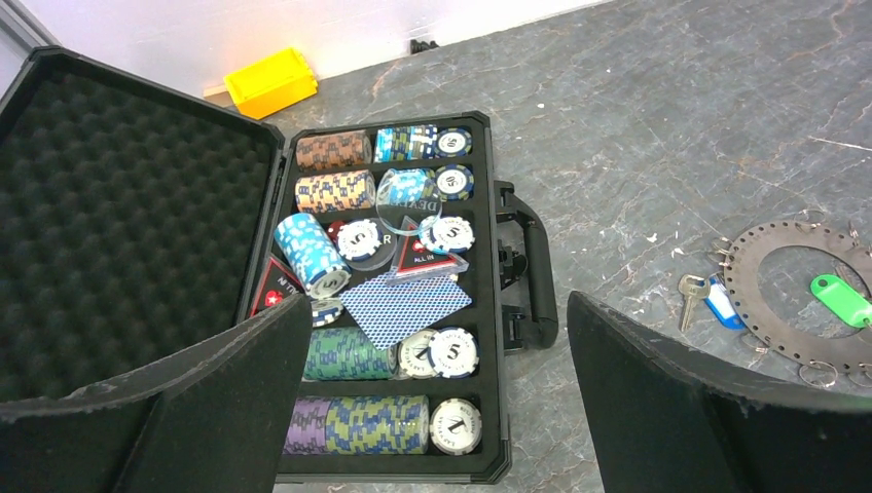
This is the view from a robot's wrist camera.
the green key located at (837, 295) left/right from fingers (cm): 33.0 right
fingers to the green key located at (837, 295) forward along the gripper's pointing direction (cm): 11.9
